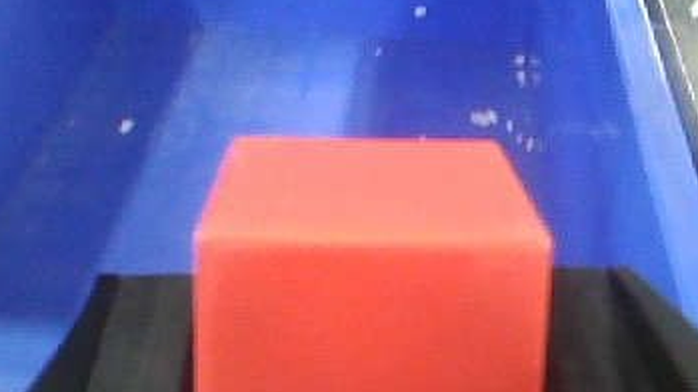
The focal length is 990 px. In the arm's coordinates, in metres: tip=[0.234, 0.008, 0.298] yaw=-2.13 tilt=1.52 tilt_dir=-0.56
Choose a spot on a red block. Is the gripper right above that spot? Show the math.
Red block: pixel (373, 335)
Spot straight below the gripper: (363, 317)
Gap right in the picture ≈ 0.000 m
Gap up in the picture ≈ -0.023 m
Picture right, in the arm's axes = (cos(yaw), sin(yaw)) = (cos(-2.13), sin(-2.13)) = (-0.531, -0.848)
Picture up, in the arm's axes = (-sin(yaw), cos(yaw)) = (0.848, -0.531)
Move = gap right × picture right + gap up × picture up = 0.000 × (-0.531, -0.848) + (-0.023) × (0.848, -0.531) = (-0.020, 0.012) m
Goal = tip + move = (0.234, 0.008) + (-0.020, 0.012) = (0.214, 0.020) m
Length of the move = √((-0.020)² + 0.012²) = 0.023 m
Lined up (within 0.02 m)? 0.023 ≥ 0.02, so no
